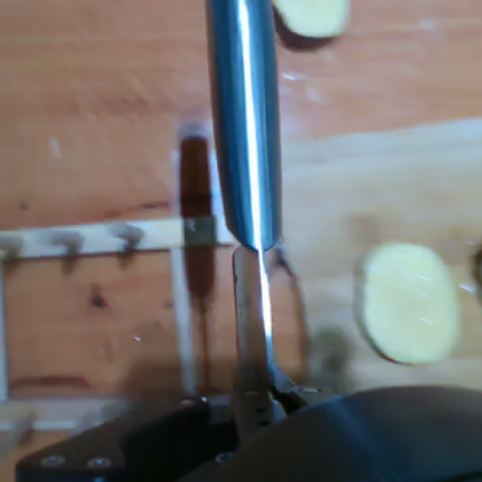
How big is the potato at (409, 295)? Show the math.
Actual size ≈ 7.0 cm
Edge pixels: (409, 244), (409, 363)
Size in pixels = 363 - 244 = 119 px
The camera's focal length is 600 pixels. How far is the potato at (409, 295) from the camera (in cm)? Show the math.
Distance from the camera = focal length · actual size / size in pixels = 600 · 7.0 / 119 = 35.3 cm
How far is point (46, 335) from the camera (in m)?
0.378
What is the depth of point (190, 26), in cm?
39.8
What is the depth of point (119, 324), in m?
0.377
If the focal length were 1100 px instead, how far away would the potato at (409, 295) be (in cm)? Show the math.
Distance from the camera = focal length · actual size / size in pixels = 1100 · 7.0 / 119 = 64.7 cm
